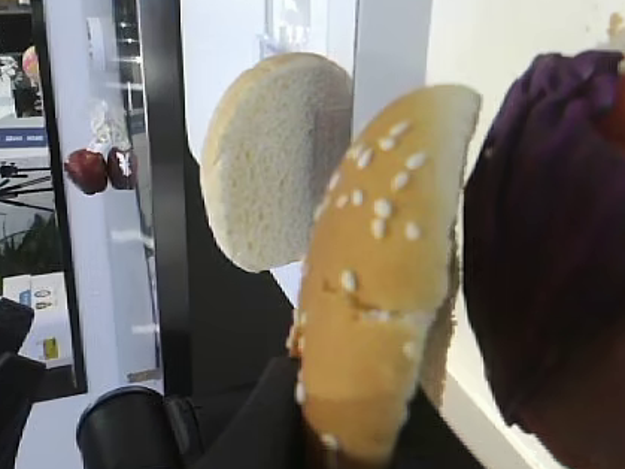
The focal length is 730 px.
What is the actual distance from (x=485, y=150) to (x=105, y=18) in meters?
1.08

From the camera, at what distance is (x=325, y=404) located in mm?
91

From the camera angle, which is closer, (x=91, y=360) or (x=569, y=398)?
(x=569, y=398)

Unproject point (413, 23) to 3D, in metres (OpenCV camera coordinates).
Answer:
(0.035, -0.074, 0.252)

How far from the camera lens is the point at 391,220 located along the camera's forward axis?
0.09 m

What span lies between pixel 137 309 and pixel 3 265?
374.8cm

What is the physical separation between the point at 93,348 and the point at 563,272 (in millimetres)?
1760

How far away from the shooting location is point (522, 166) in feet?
0.45

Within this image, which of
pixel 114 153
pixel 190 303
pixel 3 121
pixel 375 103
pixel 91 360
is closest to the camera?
pixel 375 103

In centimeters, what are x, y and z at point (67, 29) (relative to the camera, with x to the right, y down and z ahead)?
(-48.1, -40.4, 145.4)

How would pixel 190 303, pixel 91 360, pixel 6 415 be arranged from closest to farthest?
pixel 6 415 → pixel 190 303 → pixel 91 360

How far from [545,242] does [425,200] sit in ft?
0.15

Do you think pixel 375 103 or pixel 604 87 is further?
pixel 375 103

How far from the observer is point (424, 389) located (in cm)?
10.3

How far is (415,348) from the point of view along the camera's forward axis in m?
0.09

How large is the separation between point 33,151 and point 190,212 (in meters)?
4.40

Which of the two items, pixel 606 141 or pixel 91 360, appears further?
pixel 91 360

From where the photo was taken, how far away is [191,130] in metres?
0.71

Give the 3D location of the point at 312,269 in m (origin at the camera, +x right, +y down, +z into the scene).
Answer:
(0.000, 0.005, 0.098)

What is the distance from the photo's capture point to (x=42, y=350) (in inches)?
78.48

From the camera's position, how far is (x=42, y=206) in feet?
16.39

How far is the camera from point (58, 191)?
1.65m
